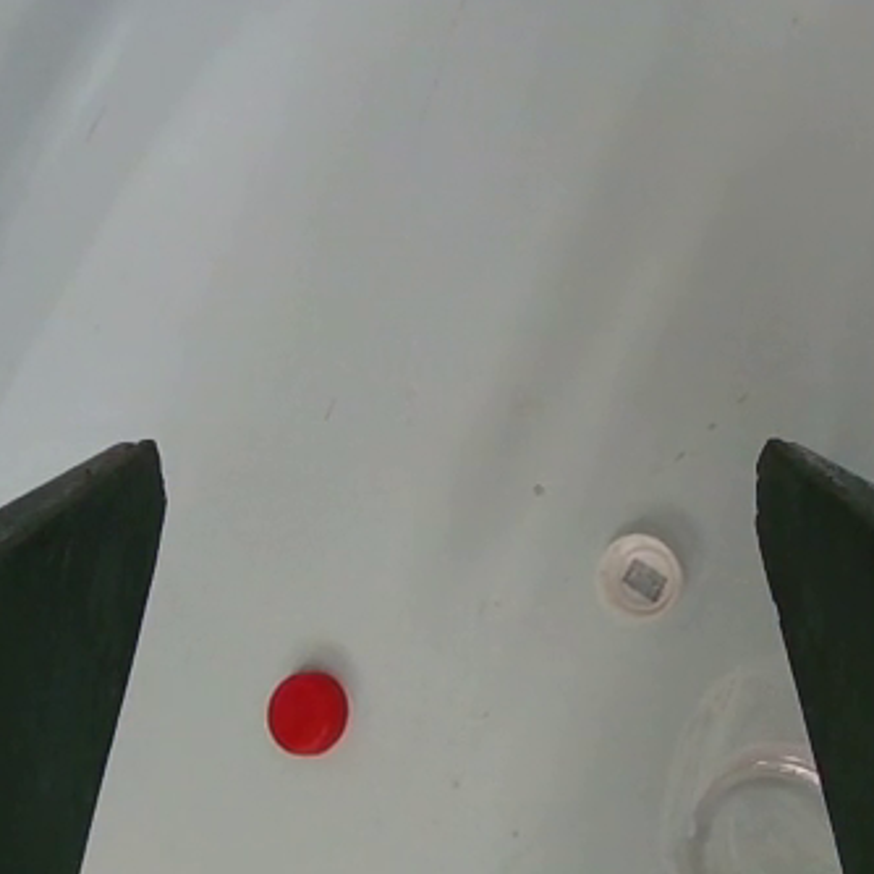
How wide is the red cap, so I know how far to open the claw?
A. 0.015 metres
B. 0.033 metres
B.
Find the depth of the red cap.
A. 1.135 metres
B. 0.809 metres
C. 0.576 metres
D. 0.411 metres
D.
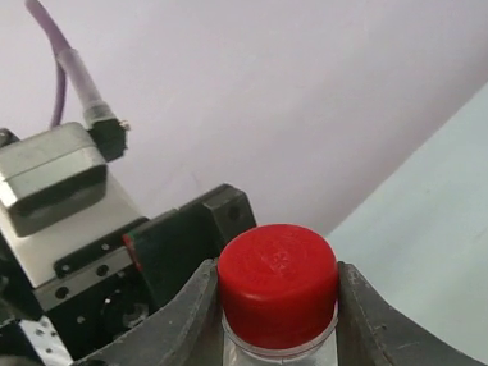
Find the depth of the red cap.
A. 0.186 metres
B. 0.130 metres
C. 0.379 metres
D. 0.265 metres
B.
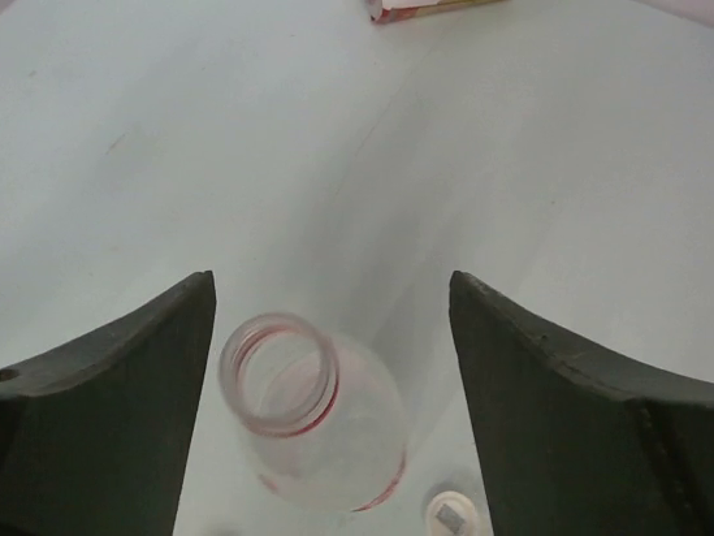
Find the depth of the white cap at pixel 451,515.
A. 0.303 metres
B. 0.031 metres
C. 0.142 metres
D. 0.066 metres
A.
